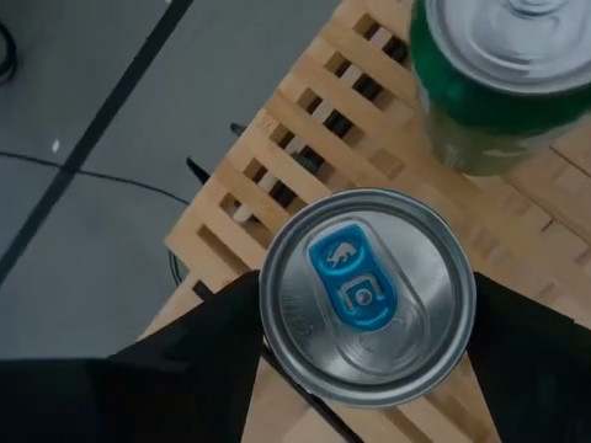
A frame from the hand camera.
farther from viewpoint point (206, 234) vs point (494, 220): point (206, 234)
point (6, 272) distance from lens (millimetres): 1715
lens-to-point (533, 148) distance (millimetres): 126
point (133, 102) depth value (millimetres): 1509
foreground pick, point (94, 416) vs point (37, 27): point (94, 416)
true distance point (494, 220) to point (133, 102) (millimetres): 1539
range point (6, 272) to point (37, 27) (millimetres): 978
